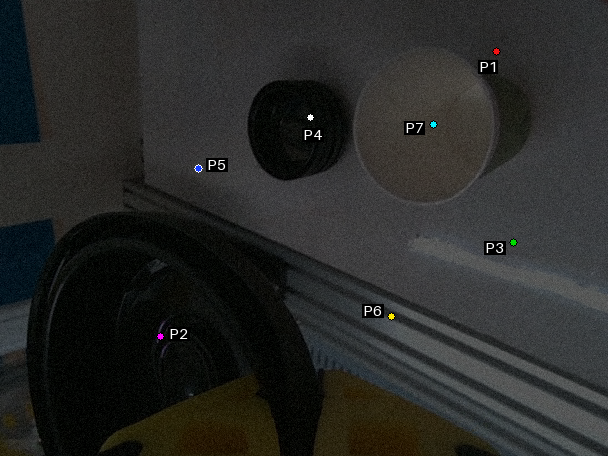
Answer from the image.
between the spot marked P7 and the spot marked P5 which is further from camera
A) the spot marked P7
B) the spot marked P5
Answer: B) the spot marked P5
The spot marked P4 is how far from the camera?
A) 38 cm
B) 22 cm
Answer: A) 38 cm
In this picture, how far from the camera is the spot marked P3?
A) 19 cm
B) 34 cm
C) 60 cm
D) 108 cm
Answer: B) 34 cm
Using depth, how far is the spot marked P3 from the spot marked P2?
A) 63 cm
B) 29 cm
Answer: B) 29 cm
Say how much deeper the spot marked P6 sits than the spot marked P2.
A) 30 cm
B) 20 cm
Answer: A) 30 cm
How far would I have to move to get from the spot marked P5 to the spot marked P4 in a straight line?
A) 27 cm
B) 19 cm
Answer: A) 27 cm
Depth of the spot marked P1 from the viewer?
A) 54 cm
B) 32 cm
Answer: B) 32 cm
